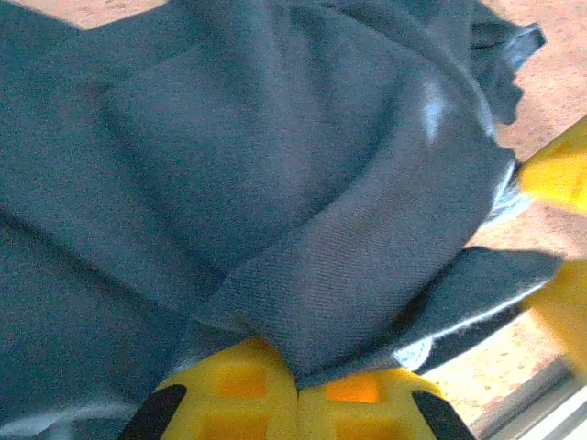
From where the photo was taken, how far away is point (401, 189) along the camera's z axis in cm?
10.5

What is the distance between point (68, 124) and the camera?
0.161 meters

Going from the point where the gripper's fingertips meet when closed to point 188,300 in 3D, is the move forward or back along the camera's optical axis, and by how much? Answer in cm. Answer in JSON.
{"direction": "forward", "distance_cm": 4.9}

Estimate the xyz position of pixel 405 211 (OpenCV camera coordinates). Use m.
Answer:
(0.032, -0.002, 0.101)

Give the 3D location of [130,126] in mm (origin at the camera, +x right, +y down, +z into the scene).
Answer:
(-71, -41, 155)

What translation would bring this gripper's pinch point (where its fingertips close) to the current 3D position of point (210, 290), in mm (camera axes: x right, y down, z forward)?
(-34, -6, 48)

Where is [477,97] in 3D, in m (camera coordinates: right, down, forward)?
(0.084, -0.056, 0.162)

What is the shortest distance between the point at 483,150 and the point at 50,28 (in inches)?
8.09

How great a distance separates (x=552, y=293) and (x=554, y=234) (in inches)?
8.84

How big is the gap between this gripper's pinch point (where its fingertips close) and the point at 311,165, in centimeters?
6.8

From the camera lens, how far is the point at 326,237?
8.8 cm

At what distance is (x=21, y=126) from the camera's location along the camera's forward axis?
0.157 meters

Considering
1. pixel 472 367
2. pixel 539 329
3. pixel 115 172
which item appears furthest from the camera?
pixel 539 329

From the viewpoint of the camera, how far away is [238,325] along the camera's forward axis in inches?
3.38

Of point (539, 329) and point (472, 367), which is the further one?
point (539, 329)

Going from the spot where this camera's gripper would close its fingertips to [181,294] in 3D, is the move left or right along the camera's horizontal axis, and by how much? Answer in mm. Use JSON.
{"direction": "left", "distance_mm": 46}

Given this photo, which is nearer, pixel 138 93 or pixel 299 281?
pixel 299 281

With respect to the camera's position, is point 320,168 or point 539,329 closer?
point 320,168

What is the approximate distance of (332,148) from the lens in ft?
0.448

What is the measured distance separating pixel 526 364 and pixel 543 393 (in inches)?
0.88

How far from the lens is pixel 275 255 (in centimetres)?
8.4

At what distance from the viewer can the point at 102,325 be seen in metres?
0.142

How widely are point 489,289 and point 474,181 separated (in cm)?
4.5

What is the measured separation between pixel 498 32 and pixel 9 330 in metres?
0.364

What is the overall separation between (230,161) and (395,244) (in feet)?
0.242

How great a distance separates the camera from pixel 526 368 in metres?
0.240

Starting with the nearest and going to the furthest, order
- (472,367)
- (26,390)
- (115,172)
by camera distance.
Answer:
(26,390) → (115,172) → (472,367)
